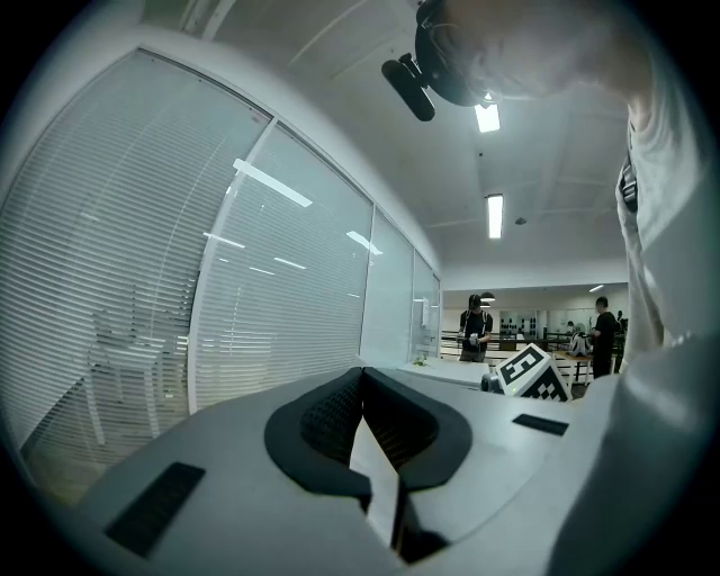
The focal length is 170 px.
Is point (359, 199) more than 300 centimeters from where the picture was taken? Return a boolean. false
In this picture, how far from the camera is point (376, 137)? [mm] 1846
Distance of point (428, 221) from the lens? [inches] 136.7
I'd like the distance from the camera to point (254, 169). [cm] 73.0
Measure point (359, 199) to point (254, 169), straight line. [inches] 38.2
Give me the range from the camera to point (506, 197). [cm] 248.6
